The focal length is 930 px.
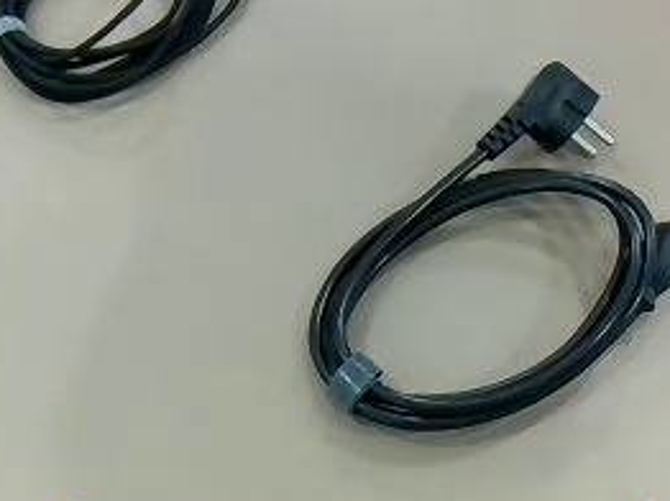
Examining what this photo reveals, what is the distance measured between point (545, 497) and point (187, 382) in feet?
0.50

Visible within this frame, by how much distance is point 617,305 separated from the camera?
0.36 meters

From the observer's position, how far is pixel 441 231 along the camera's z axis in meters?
0.41

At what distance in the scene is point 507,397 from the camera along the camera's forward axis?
35.2 cm

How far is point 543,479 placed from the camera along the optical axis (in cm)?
35.5

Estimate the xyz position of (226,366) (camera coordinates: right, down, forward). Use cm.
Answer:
(-4.5, 4.8, 37.8)

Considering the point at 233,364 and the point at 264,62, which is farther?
the point at 264,62

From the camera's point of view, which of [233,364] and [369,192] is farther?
[369,192]

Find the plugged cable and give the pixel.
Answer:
(489,300)

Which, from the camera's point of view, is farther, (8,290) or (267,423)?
(8,290)

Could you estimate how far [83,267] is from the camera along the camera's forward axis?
0.40 metres

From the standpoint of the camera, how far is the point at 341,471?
35.6cm

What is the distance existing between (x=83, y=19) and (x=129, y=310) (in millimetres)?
178

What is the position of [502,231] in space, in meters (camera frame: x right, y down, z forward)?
(0.075, -0.009, 0.411)

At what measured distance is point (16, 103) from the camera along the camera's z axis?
1.466 feet

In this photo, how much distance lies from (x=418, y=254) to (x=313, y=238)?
0.05 meters

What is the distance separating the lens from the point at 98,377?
1.231ft

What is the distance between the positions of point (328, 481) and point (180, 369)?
0.255ft
